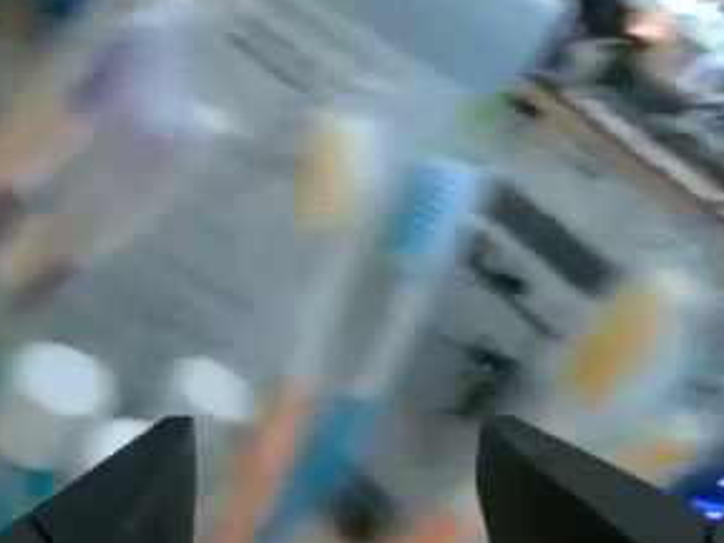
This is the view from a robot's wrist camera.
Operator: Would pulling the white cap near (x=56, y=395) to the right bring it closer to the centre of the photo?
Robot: yes
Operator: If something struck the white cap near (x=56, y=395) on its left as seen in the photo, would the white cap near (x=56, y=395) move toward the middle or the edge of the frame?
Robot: the middle
